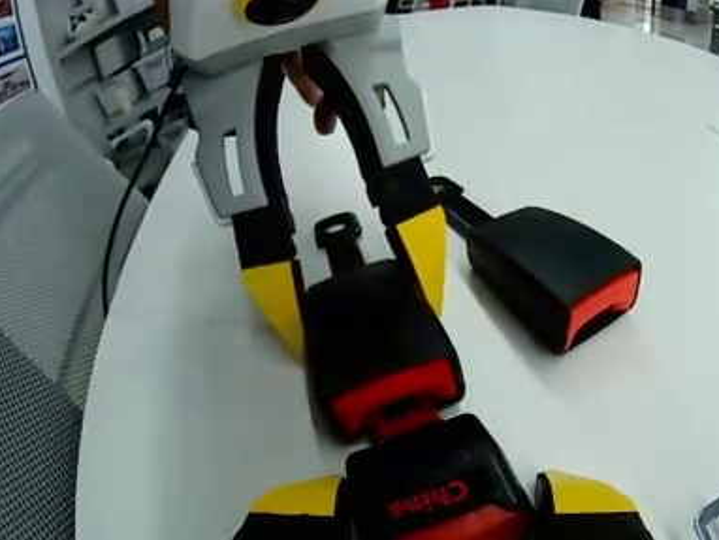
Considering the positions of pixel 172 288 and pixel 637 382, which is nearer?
pixel 637 382

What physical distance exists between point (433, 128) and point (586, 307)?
26.7 cm

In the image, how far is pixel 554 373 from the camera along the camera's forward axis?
14.1 cm

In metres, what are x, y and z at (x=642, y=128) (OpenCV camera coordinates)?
(0.264, -0.146, 0.297)

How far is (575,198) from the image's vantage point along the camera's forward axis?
22.8 cm

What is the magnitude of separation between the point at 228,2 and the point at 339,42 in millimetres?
58

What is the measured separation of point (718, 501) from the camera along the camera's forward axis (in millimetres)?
74

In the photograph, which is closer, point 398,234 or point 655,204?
point 398,234

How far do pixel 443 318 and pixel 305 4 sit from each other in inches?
5.53

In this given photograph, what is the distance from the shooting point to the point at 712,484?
8.3cm

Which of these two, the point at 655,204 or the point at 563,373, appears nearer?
the point at 563,373

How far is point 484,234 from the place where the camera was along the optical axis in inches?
7.00

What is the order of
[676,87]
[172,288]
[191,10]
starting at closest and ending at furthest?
[191,10]
[172,288]
[676,87]

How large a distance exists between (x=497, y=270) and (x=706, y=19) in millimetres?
5955

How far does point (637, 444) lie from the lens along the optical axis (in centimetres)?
10.7

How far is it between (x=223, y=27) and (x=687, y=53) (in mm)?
1033

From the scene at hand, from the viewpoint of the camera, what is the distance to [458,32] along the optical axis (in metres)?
0.843

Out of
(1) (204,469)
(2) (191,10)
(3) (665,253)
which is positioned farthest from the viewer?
(3) (665,253)

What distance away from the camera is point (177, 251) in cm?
29.2

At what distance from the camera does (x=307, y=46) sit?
0.148 meters

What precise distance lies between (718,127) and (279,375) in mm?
494

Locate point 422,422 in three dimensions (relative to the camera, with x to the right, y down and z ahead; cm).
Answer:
(2.0, 5.0, 12.4)

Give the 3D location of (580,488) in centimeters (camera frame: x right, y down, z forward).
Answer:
(5.6, 5.7, 8.1)
